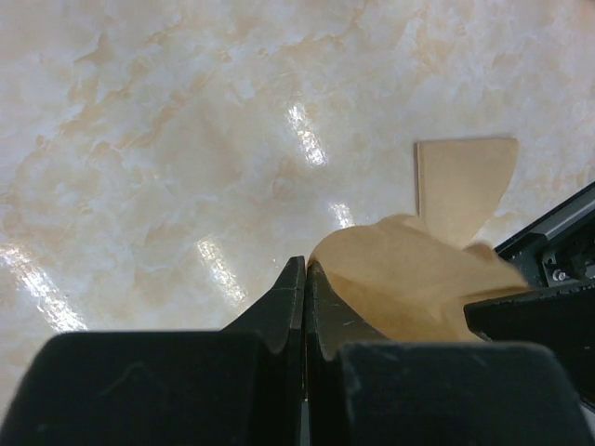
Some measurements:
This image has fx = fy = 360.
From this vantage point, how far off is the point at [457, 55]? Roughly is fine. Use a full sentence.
The range from the camera to the point at [457, 55] is 33 centimeters.
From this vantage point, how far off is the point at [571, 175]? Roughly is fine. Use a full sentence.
The range from the camera to the point at [571, 175] is 40 centimeters.
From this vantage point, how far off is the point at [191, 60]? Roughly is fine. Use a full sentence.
The range from the camera to the point at [191, 60] is 26 centimeters.
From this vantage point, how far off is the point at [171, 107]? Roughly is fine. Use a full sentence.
The range from the camera to the point at [171, 107] is 26 centimeters.
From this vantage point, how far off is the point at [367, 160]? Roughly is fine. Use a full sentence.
The range from the camera to the point at [367, 160] is 32 centimeters.
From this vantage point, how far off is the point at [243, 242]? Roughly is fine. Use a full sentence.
The range from the camera to the point at [243, 242] is 29 centimeters.
